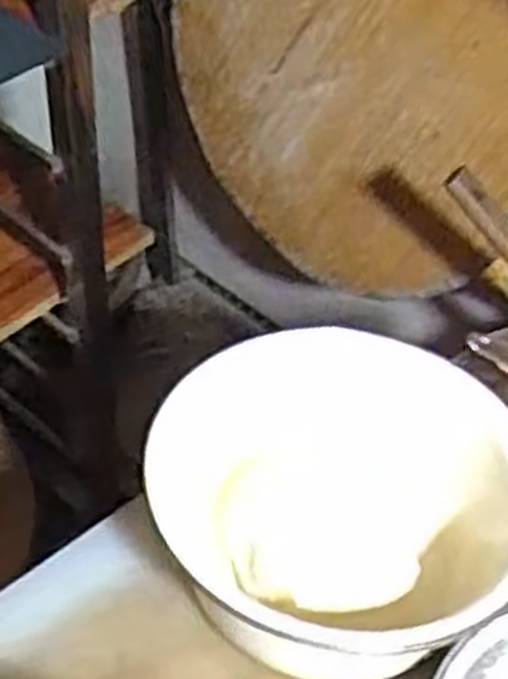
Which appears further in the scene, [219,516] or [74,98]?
[74,98]

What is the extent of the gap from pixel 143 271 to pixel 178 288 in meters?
0.057

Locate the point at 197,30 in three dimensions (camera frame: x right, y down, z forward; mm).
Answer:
(-58, -316, 1091)

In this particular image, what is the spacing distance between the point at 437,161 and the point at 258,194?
0.783 feet

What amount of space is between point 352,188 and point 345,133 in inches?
2.09

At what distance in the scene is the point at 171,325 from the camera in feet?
5.135

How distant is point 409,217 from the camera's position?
977mm

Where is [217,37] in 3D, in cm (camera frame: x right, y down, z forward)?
(-3.7, -30.6, 107.8)

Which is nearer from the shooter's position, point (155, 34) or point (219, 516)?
point (219, 516)

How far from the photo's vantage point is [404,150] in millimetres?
952

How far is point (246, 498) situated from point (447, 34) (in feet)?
1.362

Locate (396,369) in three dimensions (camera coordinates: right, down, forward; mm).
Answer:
(110, 23, 807)

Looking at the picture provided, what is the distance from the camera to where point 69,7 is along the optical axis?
877 millimetres

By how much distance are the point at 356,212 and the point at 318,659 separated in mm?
468

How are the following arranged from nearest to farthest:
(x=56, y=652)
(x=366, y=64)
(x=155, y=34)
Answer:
(x=56, y=652) < (x=366, y=64) < (x=155, y=34)

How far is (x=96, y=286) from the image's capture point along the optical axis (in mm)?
1256

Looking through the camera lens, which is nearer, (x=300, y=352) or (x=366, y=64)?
(x=300, y=352)

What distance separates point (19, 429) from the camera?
53.50 inches

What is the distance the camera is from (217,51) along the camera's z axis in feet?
3.556

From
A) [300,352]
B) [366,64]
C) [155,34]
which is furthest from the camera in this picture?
[155,34]

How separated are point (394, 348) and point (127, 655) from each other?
297 mm

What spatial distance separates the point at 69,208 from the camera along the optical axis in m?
1.132

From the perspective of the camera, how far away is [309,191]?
1.059 m
